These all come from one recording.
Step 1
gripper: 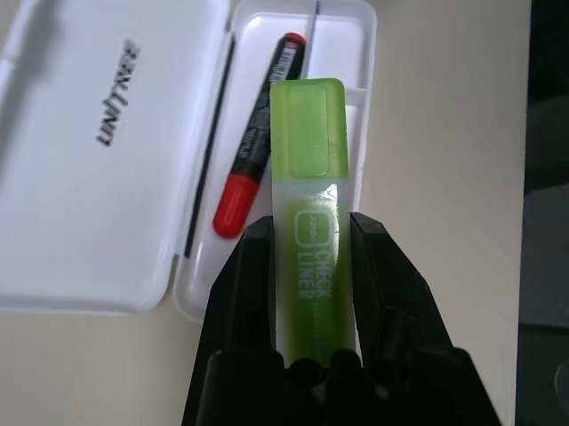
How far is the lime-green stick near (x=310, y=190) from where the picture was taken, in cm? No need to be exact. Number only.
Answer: 11
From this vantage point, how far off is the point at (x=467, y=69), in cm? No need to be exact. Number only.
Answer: 21
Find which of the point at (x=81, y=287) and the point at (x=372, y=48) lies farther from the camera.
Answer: point at (x=372, y=48)
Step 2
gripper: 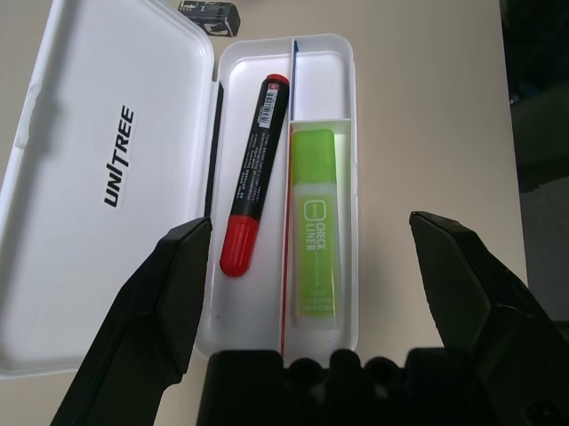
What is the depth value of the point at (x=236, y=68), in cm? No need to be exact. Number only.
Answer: 24
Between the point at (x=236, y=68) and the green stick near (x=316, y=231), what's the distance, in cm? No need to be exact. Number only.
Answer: 13
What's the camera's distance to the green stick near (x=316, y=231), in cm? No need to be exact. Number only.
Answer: 19
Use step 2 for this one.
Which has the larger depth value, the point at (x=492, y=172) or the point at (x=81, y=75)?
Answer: point at (x=492, y=172)
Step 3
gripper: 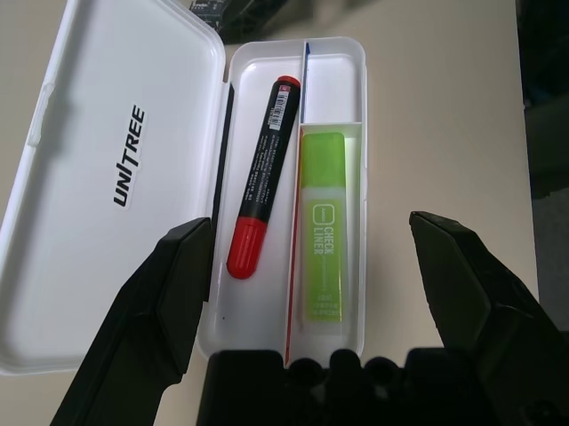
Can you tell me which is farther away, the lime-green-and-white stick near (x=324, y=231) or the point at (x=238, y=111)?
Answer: point at (x=238, y=111)
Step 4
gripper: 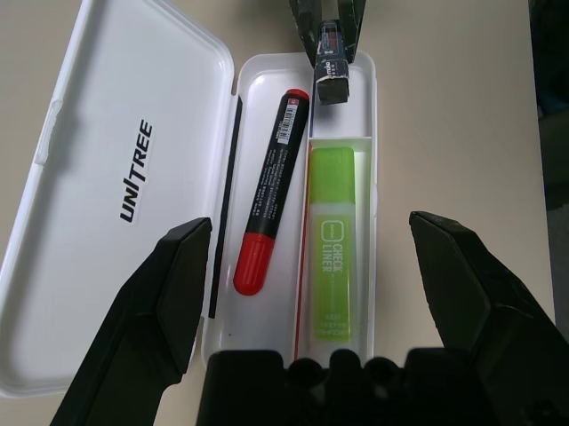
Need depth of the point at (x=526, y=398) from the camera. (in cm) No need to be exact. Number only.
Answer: 7
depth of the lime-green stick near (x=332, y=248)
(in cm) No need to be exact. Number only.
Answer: 19
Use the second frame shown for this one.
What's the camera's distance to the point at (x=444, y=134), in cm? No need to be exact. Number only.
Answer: 21
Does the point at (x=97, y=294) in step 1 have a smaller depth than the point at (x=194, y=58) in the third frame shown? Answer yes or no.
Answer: yes
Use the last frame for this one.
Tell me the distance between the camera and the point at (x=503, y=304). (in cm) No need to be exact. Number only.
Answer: 7
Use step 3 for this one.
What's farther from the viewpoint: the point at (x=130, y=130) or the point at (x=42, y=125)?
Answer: point at (x=130, y=130)
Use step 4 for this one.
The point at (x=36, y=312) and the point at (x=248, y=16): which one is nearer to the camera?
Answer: point at (x=36, y=312)
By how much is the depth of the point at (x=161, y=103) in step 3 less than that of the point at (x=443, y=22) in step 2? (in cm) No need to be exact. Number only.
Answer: 4
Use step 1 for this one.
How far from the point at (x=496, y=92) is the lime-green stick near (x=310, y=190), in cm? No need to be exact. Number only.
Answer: 16
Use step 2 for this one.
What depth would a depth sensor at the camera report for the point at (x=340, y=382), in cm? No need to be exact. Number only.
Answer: 6
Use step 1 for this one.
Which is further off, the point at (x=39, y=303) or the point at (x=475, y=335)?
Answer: point at (x=475, y=335)
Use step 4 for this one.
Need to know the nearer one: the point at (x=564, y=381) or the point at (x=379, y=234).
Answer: point at (x=564, y=381)
